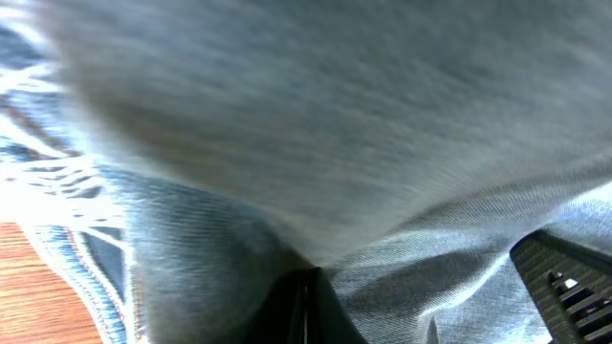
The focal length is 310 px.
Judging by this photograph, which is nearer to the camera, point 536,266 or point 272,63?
point 272,63

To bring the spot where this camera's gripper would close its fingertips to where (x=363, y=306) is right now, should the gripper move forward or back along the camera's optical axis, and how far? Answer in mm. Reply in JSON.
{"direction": "forward", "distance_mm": 30}

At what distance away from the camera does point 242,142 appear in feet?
0.28

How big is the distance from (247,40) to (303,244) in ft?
0.22

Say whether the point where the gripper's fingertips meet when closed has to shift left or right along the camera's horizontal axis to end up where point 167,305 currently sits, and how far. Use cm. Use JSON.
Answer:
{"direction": "left", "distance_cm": 4.2}

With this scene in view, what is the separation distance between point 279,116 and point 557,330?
0.14m

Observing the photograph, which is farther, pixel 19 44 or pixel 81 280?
pixel 81 280

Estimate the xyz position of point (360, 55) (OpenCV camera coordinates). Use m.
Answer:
(0.014, -0.031, 0.082)

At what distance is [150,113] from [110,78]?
1.1cm

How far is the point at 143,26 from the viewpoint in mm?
65

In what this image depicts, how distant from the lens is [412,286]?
129mm

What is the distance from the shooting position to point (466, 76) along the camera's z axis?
0.10 m

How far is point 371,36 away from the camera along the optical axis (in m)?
0.08

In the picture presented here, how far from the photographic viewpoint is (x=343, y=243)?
111mm

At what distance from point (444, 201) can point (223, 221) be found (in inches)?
3.20

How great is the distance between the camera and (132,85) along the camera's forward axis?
2.74 inches

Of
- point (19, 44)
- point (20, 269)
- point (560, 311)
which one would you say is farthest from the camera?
point (560, 311)

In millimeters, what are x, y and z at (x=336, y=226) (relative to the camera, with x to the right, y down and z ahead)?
(10, 19, 107)

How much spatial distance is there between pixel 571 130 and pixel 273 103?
11.7cm

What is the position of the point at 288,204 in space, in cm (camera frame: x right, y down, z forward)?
(-0.6, 1.0, 9.8)

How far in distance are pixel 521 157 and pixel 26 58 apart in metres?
0.15

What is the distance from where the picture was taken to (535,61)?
0.325ft

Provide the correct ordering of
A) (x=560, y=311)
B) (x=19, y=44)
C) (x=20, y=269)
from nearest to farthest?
(x=19, y=44) → (x=20, y=269) → (x=560, y=311)

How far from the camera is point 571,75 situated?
0.343 feet

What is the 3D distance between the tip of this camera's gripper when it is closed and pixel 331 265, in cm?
2.2

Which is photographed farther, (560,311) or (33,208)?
(560,311)

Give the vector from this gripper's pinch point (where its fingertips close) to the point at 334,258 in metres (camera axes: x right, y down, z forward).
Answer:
(0.011, -0.002, 0.018)
